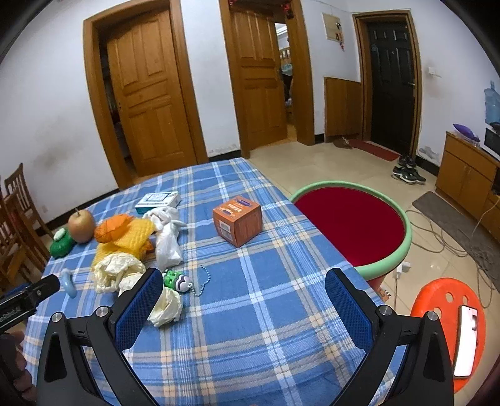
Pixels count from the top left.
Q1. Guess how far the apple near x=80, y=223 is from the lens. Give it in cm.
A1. 27.7

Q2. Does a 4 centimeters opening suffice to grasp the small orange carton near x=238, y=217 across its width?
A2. Nope.

